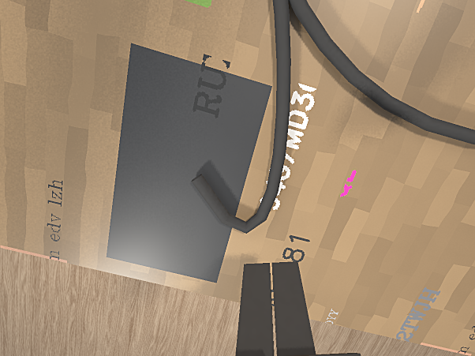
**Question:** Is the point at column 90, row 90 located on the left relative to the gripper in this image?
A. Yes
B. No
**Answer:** A.

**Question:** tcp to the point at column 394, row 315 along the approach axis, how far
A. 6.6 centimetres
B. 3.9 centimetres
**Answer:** B.

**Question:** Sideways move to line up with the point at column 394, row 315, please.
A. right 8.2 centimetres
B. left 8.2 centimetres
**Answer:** A.

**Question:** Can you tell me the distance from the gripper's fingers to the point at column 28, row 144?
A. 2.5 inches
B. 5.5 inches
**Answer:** B.

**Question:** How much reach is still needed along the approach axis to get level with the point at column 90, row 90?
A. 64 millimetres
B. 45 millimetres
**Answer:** B.

